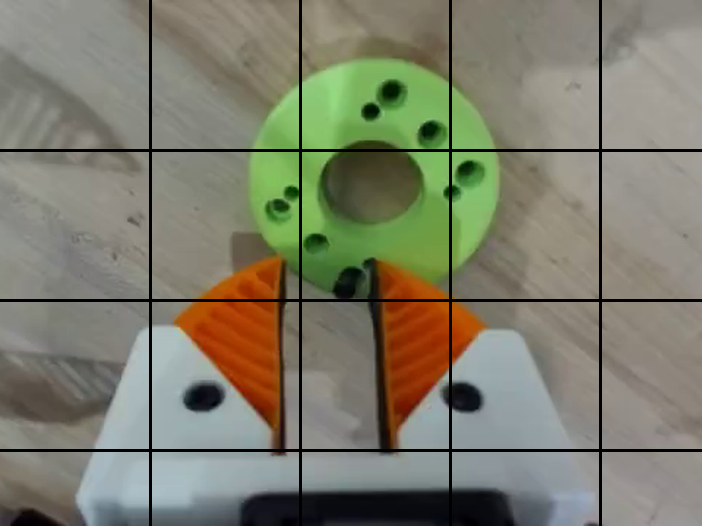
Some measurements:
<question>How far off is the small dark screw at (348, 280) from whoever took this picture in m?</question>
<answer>0.196 m</answer>
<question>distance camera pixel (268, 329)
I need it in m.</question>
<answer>0.140 m</answer>
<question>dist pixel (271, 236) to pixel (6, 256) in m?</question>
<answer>0.125 m</answer>
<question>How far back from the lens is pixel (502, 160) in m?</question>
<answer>0.199 m</answer>
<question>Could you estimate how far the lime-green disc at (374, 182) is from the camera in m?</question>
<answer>0.204 m</answer>
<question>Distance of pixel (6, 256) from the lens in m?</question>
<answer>0.225 m</answer>
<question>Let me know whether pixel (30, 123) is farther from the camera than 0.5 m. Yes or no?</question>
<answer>no</answer>
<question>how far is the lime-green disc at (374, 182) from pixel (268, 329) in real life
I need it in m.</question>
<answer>0.086 m</answer>
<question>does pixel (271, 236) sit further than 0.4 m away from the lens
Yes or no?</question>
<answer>no</answer>
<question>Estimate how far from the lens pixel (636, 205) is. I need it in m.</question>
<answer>0.205 m</answer>
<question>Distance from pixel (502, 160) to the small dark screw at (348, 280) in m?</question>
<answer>0.072 m</answer>
